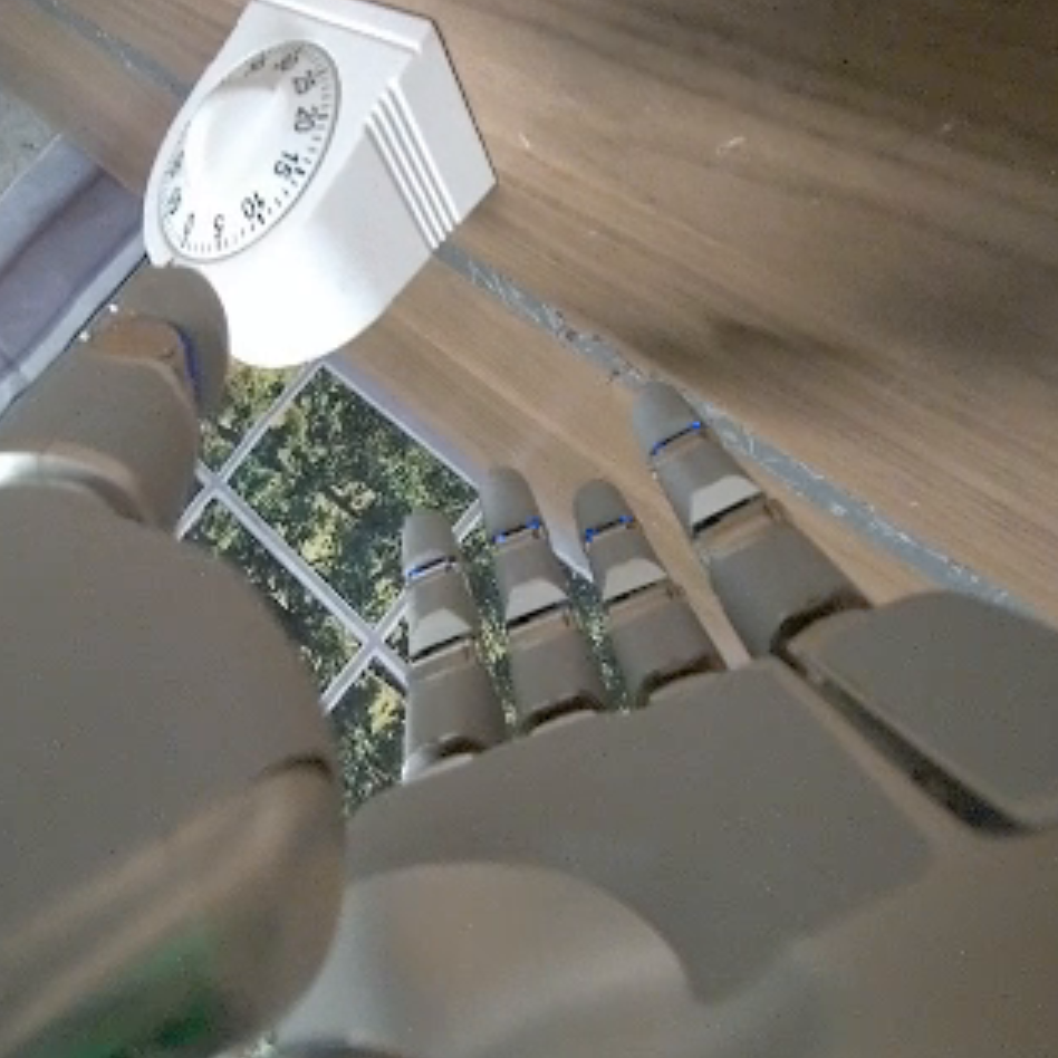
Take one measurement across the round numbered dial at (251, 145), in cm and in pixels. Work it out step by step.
Physical size ≈ 6.1 cm
Opposite edges: (178, 249), (320, 50)
Size in the image = sqrt((320 - 178)^2 + (249 - 50)^2) = 244 px
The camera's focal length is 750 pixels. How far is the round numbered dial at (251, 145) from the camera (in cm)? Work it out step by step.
Distance from the camera = focal length * physical size / size in the image = 750 * 6.1 / 244 = 18.8 cm
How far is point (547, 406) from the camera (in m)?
0.34
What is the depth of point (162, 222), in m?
0.21
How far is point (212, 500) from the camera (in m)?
0.61
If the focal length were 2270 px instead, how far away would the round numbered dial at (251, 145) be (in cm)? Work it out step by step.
Distance from the camera = focal length * physical size / size in the image = 2270 * 6.1 / 244 = 56.8 cm
